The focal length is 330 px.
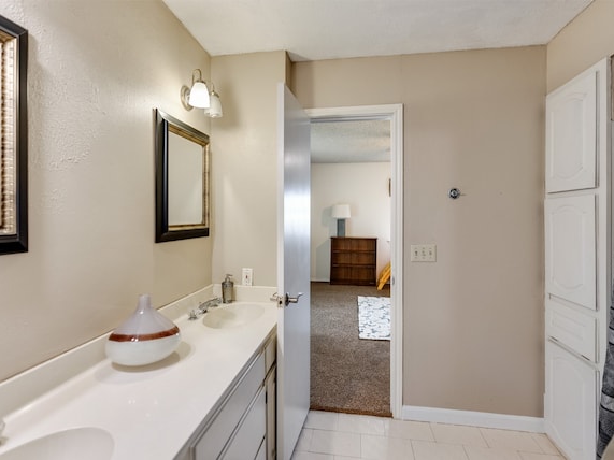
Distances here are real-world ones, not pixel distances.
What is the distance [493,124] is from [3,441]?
2.57 meters

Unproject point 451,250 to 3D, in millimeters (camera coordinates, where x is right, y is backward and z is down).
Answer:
(925, -2141, 135)

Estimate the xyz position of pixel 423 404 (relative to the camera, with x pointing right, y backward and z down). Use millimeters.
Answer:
(758, -2176, 1140)

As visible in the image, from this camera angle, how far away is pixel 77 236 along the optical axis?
46.0 inches

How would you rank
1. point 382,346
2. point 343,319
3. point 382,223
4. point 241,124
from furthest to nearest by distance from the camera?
point 382,223 > point 343,319 > point 382,346 > point 241,124

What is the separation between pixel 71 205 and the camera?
1.14 meters

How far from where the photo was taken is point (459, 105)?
2119 mm

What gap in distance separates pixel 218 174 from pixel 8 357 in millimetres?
1456

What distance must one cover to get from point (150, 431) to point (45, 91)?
41.5 inches

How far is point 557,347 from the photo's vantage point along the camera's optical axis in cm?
188

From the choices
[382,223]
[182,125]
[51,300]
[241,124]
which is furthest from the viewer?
[382,223]

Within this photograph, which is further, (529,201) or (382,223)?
(382,223)

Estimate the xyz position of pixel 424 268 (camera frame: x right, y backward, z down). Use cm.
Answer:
(76, -217, 25)

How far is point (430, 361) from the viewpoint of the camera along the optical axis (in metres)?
2.17

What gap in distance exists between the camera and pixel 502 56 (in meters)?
2.08

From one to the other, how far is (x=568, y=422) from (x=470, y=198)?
1.33 meters

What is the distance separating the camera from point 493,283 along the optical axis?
6.91 ft

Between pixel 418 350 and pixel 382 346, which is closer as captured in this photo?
pixel 418 350

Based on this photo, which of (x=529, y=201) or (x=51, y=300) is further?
(x=529, y=201)

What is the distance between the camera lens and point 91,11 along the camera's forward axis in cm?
121

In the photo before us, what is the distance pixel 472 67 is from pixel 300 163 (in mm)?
1270

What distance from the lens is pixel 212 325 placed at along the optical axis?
1.87 m

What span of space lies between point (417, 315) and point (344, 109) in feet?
4.74
